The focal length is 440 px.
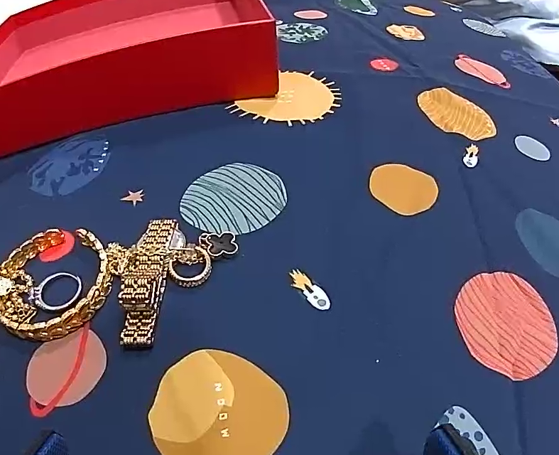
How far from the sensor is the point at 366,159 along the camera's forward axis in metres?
0.22

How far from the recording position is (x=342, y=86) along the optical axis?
277 mm

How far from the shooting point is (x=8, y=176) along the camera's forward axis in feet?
0.76

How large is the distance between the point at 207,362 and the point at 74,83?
0.595 feet

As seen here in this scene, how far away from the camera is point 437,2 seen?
454mm

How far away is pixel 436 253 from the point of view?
178mm

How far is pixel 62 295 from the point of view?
0.17 meters

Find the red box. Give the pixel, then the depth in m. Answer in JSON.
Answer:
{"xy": [102, 75], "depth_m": 0.229}

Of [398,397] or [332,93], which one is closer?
[398,397]

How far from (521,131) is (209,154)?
19.5 cm

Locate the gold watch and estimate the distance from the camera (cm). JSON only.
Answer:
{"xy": [145, 288], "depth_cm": 15.8}

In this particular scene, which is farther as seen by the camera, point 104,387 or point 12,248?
point 12,248

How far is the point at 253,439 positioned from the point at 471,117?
0.23 meters

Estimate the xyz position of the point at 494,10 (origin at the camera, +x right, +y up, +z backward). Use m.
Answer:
(0.281, 0.298, -0.480)

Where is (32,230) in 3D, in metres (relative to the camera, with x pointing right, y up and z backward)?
(-0.123, 0.003, -0.198)

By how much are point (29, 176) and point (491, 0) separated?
0.56 metres

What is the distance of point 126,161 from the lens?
0.752ft

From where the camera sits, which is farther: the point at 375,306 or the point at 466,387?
the point at 375,306

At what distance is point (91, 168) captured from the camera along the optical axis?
226mm
